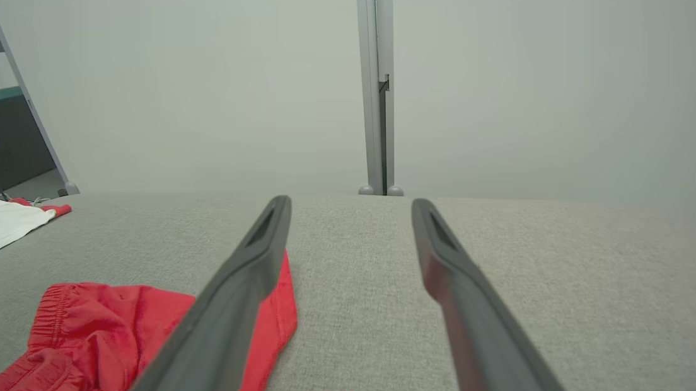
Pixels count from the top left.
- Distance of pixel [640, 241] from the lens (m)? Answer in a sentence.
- Along the camera's viewing axis, pixel [640, 241] is 0.307 metres out.
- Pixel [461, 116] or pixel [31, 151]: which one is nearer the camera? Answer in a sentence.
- Comparing how far pixel [461, 116] and pixel [31, 151] are from the camera, the nearer is pixel [461, 116].
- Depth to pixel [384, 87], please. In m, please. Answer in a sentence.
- The scene depth at pixel [384, 87] is 0.649 metres.
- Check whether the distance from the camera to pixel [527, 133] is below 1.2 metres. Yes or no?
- yes
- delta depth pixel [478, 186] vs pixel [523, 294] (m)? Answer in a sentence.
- The depth offset of pixel [478, 186] relative to pixel [523, 294] is 0.436 metres.
